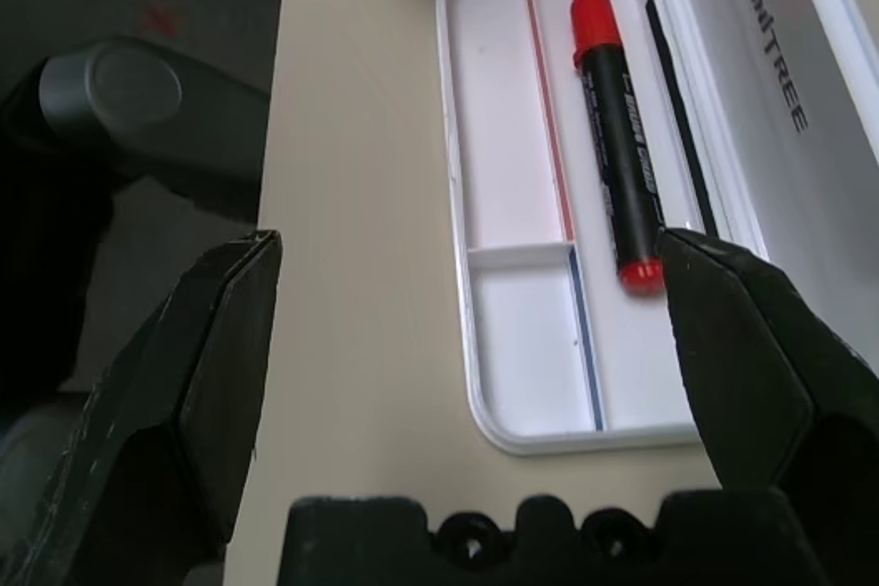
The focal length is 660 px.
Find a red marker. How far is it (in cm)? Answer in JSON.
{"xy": [623, 158], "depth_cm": 22.8}
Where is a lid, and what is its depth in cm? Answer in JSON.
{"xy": [819, 183], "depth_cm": 15.6}
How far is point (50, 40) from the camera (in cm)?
132.8
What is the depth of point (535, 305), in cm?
22.1
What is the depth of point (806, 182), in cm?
16.4
